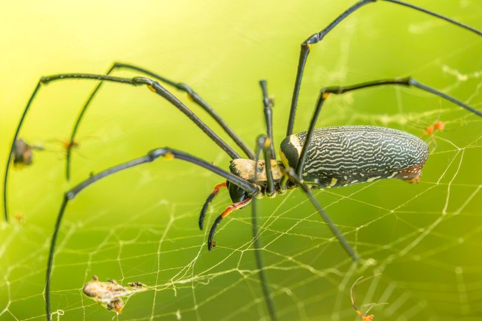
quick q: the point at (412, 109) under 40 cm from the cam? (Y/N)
Y
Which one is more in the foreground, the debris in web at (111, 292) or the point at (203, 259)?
Pretty sure it's the debris in web at (111, 292).
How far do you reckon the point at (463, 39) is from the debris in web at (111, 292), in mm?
123 mm
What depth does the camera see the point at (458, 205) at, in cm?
The depth is 15.5 cm.
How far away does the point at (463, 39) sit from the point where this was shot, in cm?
It's roughly 18.8 cm from the lens.
